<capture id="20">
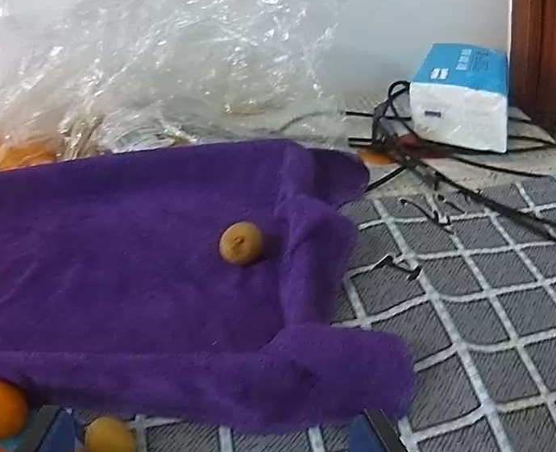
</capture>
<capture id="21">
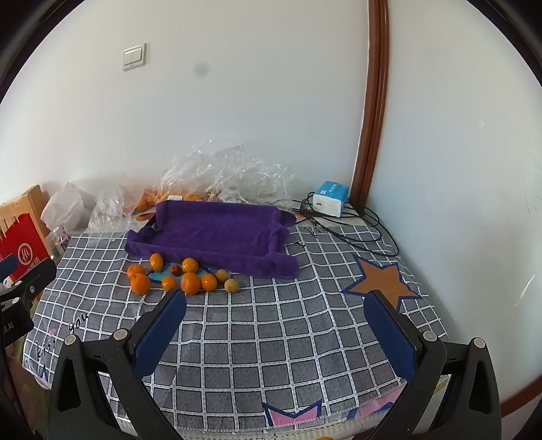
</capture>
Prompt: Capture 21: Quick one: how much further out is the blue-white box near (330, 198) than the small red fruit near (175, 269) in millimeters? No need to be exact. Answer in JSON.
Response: {"answer_mm": 210}

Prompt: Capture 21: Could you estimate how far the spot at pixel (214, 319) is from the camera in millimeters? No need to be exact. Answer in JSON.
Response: {"answer_mm": 316}

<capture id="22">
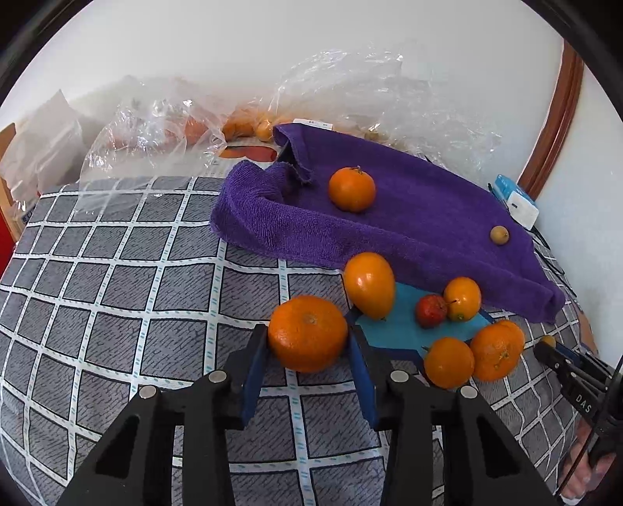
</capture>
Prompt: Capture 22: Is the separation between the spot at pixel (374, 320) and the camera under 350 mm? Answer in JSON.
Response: {"answer": true}

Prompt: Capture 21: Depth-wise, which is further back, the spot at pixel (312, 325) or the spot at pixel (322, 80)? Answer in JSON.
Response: {"answer": "spot at pixel (322, 80)"}

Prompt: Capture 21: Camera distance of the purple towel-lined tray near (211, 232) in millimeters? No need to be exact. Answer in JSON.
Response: {"answer_mm": 504}

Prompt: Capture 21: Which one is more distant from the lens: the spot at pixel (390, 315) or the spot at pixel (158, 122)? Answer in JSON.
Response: {"answer": "spot at pixel (158, 122)"}

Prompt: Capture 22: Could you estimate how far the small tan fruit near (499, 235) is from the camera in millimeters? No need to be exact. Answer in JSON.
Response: {"answer_mm": 235}

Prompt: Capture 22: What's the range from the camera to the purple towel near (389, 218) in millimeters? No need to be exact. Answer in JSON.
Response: {"answer_mm": 217}

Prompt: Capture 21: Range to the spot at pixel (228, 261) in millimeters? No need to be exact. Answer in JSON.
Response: {"answer_mm": 399}

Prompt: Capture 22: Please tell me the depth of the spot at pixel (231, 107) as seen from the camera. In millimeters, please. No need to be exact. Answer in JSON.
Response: {"answer_mm": 250}

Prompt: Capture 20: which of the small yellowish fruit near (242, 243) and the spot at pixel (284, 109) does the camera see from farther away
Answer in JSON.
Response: {"answer": "spot at pixel (284, 109)"}

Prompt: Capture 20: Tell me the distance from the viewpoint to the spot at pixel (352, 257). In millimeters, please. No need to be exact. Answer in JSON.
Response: {"answer_mm": 317}

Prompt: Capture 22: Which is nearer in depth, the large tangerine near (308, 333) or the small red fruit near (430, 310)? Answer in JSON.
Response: {"answer": "large tangerine"}

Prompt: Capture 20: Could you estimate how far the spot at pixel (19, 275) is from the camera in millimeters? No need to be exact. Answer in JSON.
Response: {"answer_mm": 325}

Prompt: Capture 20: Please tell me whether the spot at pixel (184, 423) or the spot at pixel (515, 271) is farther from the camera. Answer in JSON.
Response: {"answer": "spot at pixel (515, 271)"}

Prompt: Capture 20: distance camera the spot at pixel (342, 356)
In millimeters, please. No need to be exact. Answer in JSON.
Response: {"answer_mm": 216}

